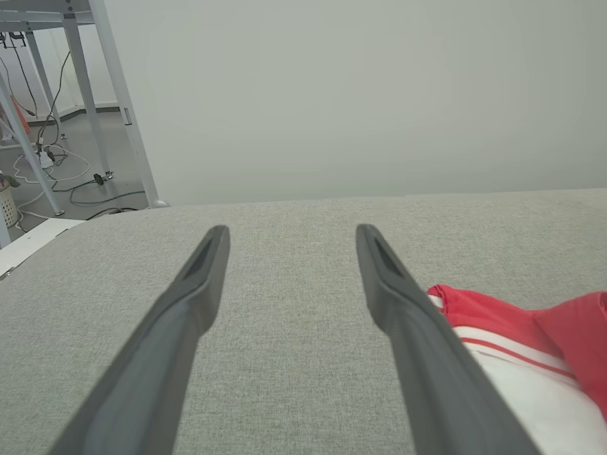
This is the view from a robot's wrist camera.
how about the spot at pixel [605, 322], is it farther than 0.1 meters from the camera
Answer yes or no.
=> Yes.
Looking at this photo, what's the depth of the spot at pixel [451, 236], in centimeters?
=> 36.1 centimeters.
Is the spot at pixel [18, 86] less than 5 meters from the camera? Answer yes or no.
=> Yes.
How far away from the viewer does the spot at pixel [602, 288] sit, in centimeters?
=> 28.7 centimeters.
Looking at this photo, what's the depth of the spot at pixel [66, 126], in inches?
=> 98.2 inches.
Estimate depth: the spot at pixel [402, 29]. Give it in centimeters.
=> 53.0 centimeters.
